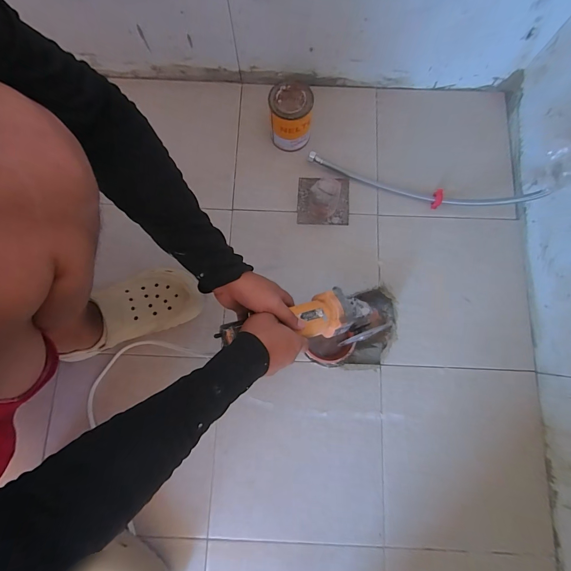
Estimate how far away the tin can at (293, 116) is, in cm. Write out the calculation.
Edge pixels: (291, 81), (291, 152)
Physical size: about 13.8 cm
Size in pixels = 152 - 81 = 71 px
Focal length: about 310 px
Depth = focal length * physical size / size in pixels = 310 * 13.8 / 71 = 60.3 cm
